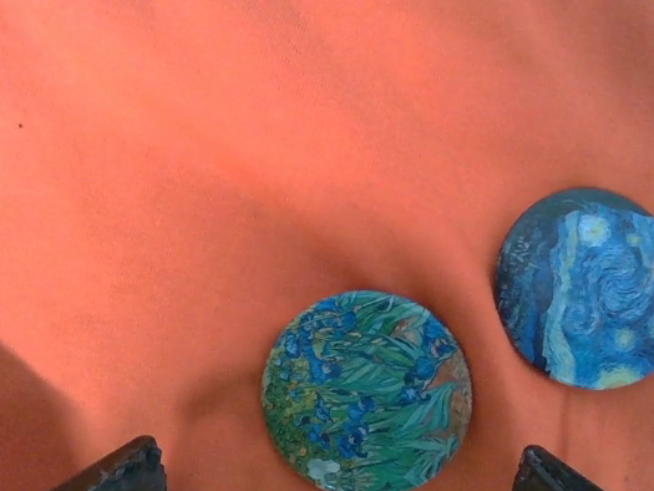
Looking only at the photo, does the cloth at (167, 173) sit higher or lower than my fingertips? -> In the photo, the cloth at (167, 173) appears higher than the fingertips.
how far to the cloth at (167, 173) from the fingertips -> Something like 0.070 m.
